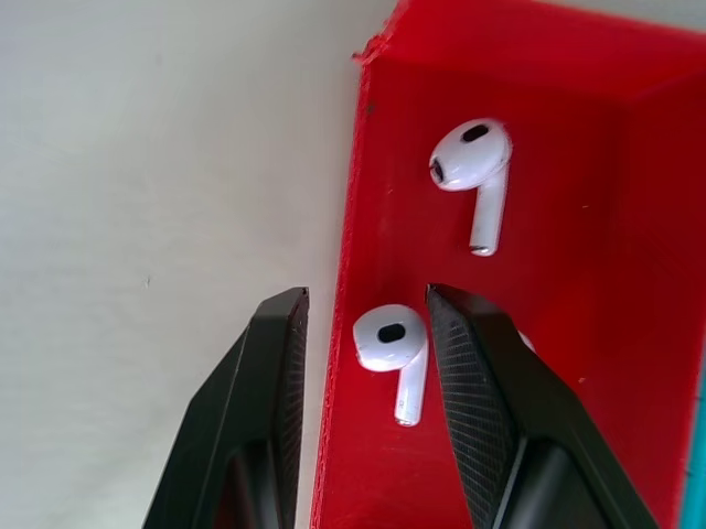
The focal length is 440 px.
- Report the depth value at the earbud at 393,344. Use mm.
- around 111 millimetres
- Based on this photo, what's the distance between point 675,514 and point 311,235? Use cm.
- around 12 centimetres
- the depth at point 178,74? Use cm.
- around 12 centimetres
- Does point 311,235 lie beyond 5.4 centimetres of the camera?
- yes
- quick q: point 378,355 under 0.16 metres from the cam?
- yes
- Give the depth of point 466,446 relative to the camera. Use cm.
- around 8 centimetres
